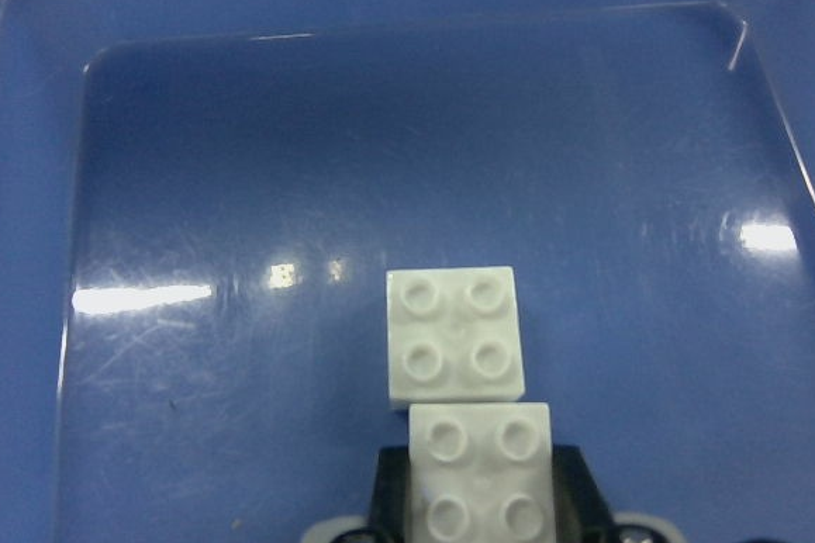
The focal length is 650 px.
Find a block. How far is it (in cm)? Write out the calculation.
Location: (479, 456)
Opposite edges: (412, 480), (551, 478)
Size in pixels = √((551 - 412)² + (480 - 478)²) = 139 px
True size ≈ 3.1 cm
Depth = focal length × true size / size in pixels = 650 × 3.1 / 139 = 14.5 cm
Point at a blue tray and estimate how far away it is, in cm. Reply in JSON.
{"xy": [248, 114], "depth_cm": 19.9}
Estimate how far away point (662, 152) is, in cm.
20.1
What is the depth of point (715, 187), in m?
0.197
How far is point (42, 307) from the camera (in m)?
0.170
